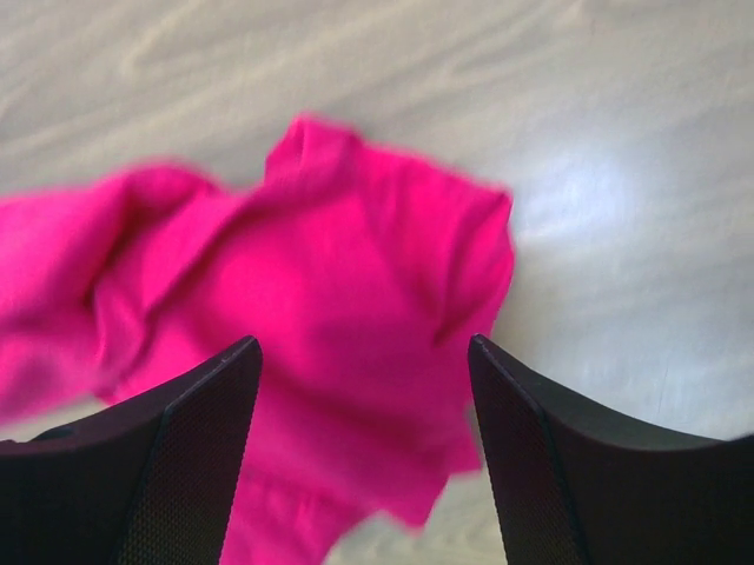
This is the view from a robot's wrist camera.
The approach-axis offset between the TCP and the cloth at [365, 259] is 0.052 m.
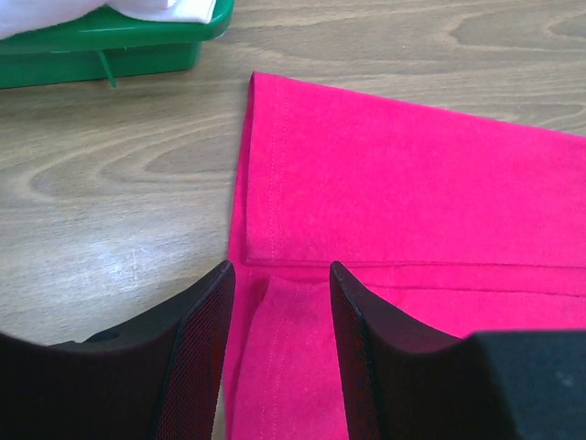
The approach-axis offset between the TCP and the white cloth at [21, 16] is 0.047 m.
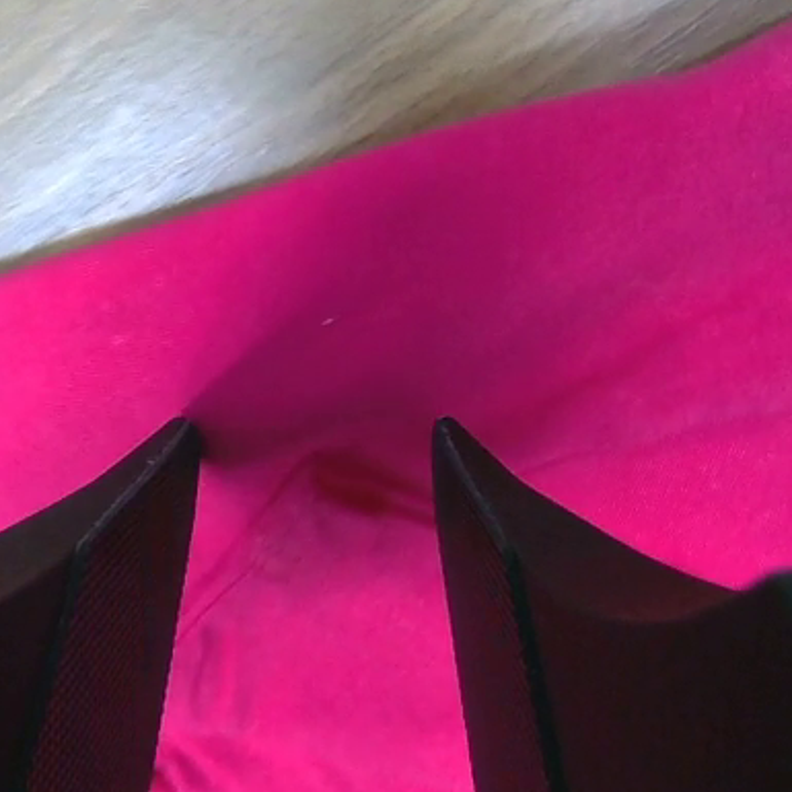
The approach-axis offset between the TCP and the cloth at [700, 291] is 0.016 m.
